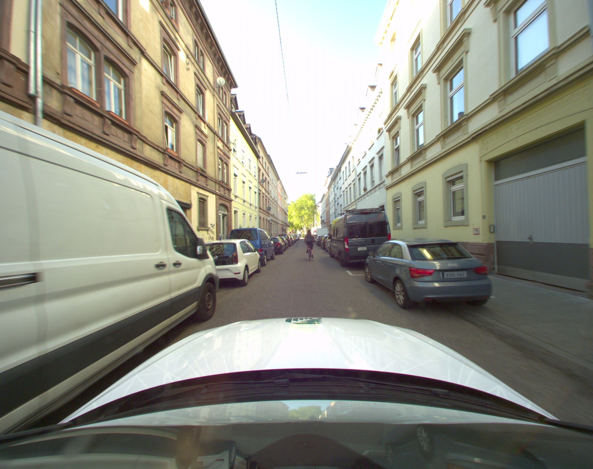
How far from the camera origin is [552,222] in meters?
5.30

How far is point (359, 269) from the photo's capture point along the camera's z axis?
381 inches

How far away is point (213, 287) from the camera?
4392mm

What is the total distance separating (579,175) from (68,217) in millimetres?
8396

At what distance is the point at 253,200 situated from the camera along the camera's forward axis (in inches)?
1073

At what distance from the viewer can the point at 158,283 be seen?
2754mm

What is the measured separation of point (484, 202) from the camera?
6.97 meters

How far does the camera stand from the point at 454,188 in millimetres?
8636

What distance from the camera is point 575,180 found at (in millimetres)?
4813

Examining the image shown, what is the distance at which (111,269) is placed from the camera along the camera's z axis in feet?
6.84

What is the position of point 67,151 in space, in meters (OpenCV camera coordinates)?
(-1.92, -0.67, 1.83)

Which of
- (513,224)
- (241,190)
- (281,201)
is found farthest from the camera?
(281,201)

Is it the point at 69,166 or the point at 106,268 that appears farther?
the point at 106,268

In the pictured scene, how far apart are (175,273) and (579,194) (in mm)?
8064

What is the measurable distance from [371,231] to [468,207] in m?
3.40

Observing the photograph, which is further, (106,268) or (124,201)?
(124,201)

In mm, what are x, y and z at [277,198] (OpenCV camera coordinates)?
(-5233, -7752, 50707)

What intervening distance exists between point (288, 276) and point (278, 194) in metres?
47.5

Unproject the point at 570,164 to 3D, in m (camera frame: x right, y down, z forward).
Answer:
(5.95, -1.48, 4.90)

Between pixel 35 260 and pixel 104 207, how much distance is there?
2.41 feet

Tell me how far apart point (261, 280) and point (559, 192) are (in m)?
8.09

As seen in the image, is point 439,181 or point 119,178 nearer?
point 119,178

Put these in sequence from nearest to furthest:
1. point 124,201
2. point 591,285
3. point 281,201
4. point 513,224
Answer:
point 124,201, point 591,285, point 513,224, point 281,201
